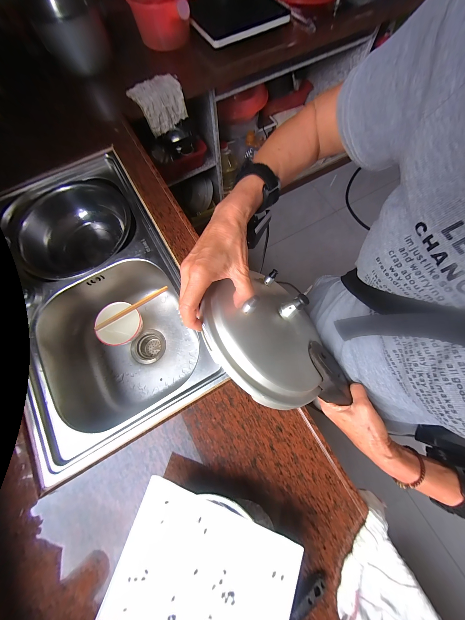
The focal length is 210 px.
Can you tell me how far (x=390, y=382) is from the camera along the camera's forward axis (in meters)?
0.264

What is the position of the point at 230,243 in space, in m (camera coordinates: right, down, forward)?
(-0.002, -0.072, 0.222)

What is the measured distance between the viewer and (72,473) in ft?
1.277

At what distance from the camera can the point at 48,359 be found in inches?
19.20

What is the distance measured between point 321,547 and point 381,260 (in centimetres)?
47.0

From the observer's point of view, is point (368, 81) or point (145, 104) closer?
point (368, 81)

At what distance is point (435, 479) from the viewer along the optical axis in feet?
0.780

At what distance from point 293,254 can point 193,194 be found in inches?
32.65

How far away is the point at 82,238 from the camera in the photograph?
669 mm

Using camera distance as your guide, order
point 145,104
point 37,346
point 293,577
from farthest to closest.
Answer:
1. point 145,104
2. point 37,346
3. point 293,577

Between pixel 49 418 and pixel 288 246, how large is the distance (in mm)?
1579

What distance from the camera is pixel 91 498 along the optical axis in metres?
0.374

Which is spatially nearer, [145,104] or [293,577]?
[293,577]

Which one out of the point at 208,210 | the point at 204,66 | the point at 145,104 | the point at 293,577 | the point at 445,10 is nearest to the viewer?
the point at 445,10

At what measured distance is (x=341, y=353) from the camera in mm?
305

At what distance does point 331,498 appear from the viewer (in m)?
0.365

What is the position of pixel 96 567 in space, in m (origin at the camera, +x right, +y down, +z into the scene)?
(-0.228, 0.430, 0.346)

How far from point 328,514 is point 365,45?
187.6 cm

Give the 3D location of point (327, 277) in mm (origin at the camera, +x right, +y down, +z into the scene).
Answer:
(192, -65, 417)

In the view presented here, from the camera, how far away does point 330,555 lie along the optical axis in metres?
0.344

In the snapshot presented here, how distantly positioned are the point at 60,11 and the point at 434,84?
39.83 inches

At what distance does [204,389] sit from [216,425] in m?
0.072

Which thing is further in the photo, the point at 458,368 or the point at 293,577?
the point at 293,577
